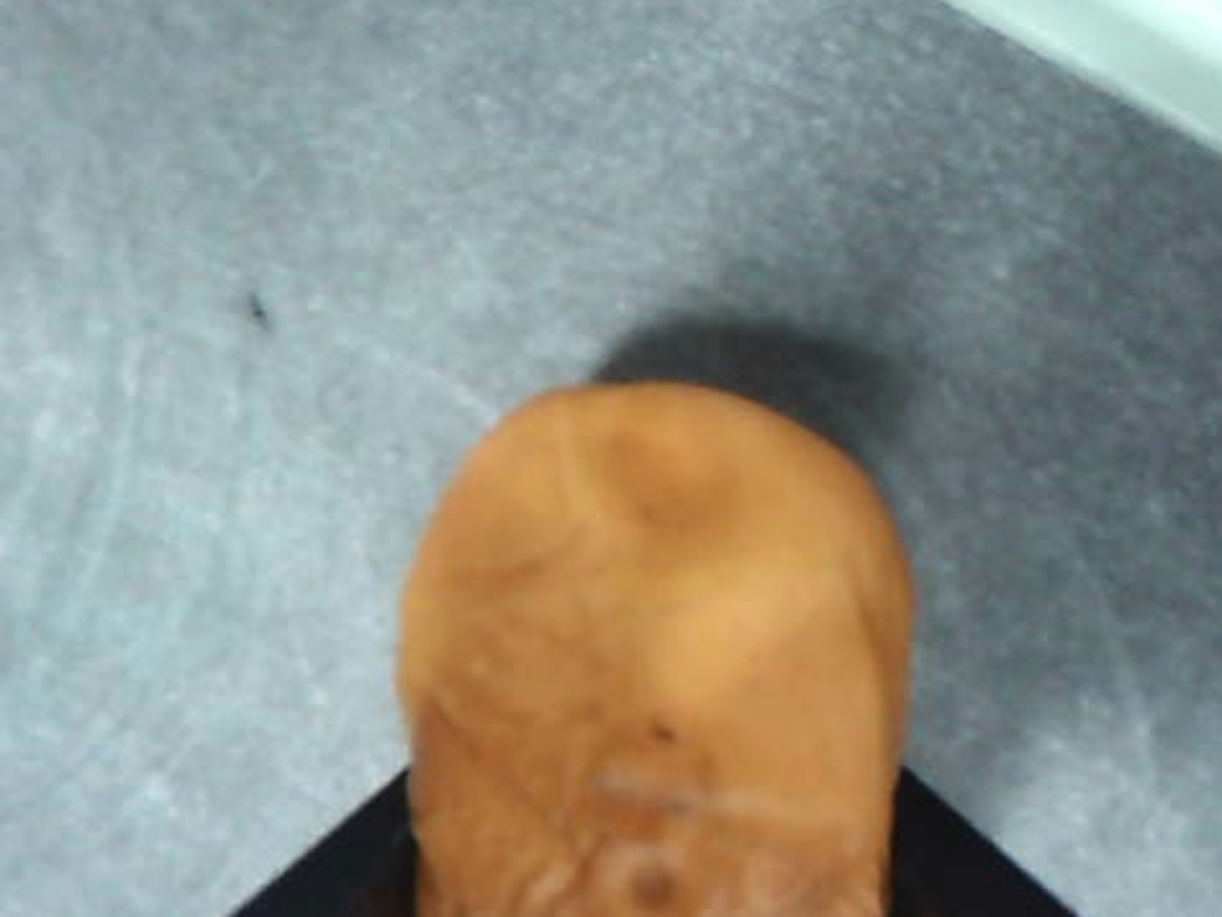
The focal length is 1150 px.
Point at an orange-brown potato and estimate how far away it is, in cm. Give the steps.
Pixel: (658, 594)
Edges: (414, 759), (899, 759)
Span in pixels = 899 - 414 = 485 px
True span ~ 4.1 cm
Distance from the camera = focal length * true span / span in pixels = 1150 * 4.1 / 485 = 9.7 cm
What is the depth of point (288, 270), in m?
0.146
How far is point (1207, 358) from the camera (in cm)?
13.0
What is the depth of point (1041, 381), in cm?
13.4
